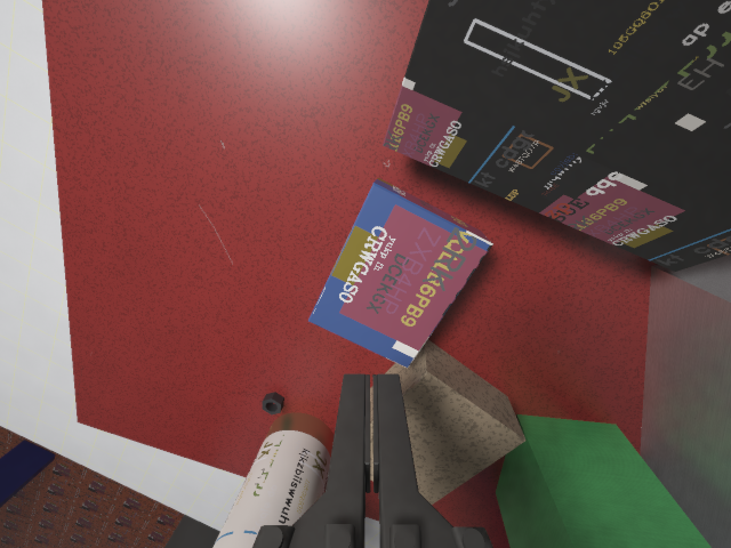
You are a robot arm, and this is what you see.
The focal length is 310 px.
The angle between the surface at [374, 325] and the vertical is 90 deg.
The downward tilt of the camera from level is 67 deg.
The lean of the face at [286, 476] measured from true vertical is 0 deg.
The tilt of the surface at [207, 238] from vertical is 90 deg.
